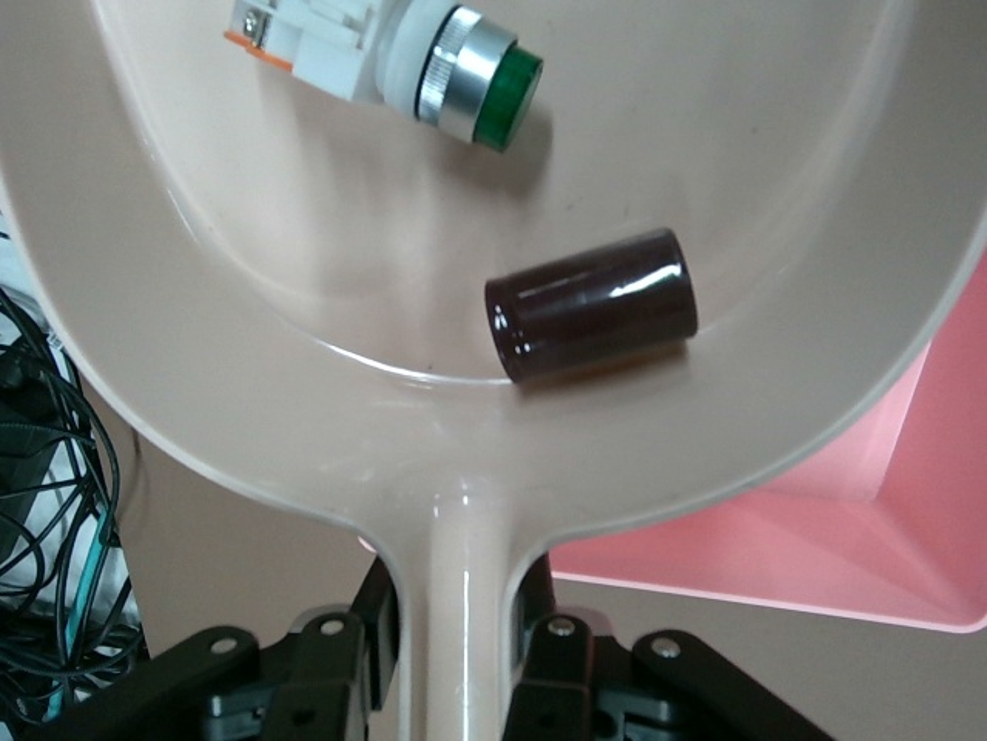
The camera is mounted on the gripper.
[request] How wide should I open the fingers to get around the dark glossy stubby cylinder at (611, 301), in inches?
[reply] 1.3 inches
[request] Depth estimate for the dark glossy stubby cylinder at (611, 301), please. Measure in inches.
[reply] 6.8 inches
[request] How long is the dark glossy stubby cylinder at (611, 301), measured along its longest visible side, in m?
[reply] 0.058 meters
